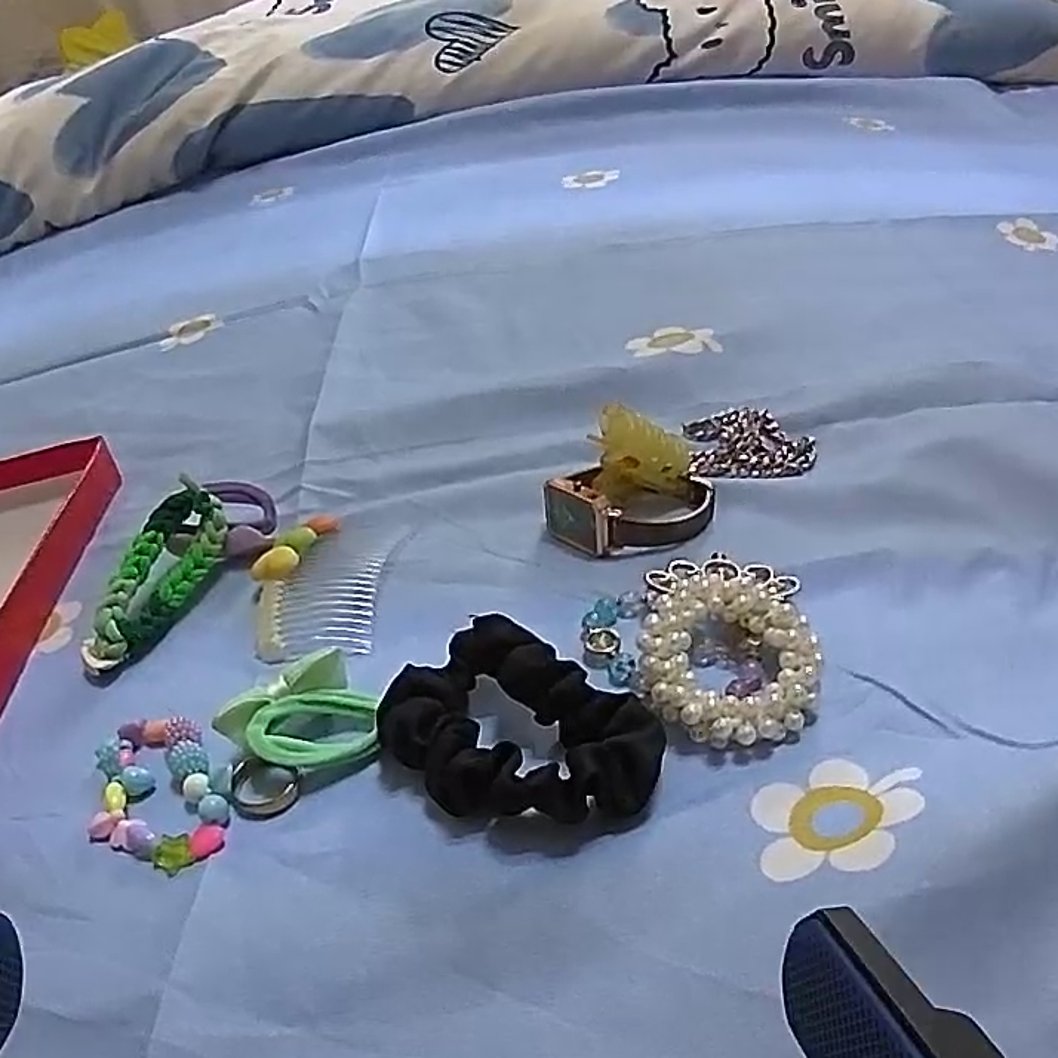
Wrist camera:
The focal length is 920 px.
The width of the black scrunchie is 5 cm.
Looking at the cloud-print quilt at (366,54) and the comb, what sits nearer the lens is the comb.
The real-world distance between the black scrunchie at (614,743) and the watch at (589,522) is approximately 12 cm.
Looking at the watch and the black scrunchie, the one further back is the watch.
